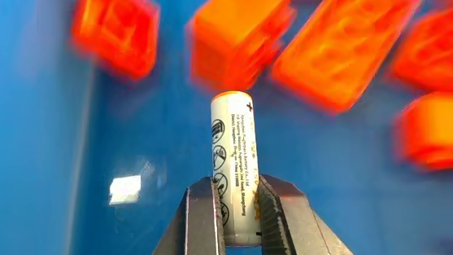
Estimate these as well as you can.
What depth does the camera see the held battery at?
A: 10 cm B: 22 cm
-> A
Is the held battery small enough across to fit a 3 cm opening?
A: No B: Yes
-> B
